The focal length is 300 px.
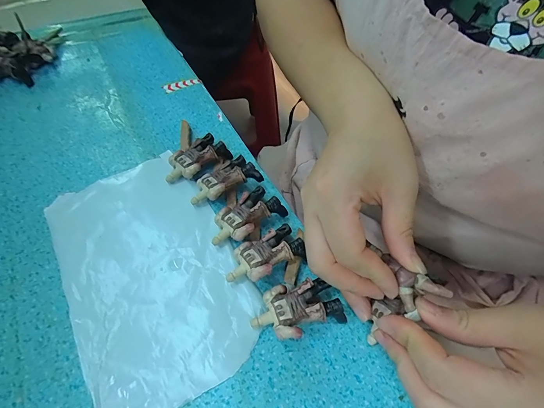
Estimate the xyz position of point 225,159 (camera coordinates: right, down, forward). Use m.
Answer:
(-0.044, -0.043, 0.289)

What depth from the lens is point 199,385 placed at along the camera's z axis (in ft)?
0.61

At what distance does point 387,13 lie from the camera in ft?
0.61

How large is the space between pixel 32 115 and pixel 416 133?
0.36 meters

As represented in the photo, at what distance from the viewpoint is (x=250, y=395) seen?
0.18 metres

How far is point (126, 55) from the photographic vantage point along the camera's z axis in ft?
1.26

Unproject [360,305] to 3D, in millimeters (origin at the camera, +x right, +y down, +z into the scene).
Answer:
(59, 68, 203)

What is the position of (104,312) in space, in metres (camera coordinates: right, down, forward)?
(-0.115, 0.075, 0.210)

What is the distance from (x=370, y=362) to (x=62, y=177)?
0.965 feet

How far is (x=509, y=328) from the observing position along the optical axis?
159mm

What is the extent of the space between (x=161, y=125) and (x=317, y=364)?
0.27 metres

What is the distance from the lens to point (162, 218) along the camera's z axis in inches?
9.99

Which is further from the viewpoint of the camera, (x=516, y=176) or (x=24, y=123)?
(x=24, y=123)

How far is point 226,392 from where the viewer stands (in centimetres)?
18.5

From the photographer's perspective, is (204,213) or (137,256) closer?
(137,256)

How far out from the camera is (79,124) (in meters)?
0.31

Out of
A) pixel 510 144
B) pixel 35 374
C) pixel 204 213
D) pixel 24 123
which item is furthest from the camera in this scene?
pixel 24 123

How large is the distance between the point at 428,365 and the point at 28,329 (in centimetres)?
24.6

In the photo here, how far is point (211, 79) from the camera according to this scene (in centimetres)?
79.6

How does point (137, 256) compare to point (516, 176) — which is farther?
point (137, 256)

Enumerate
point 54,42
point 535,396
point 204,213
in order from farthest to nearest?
point 54,42 → point 204,213 → point 535,396

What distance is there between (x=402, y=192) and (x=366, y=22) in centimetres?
11.8

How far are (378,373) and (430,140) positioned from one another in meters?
0.15
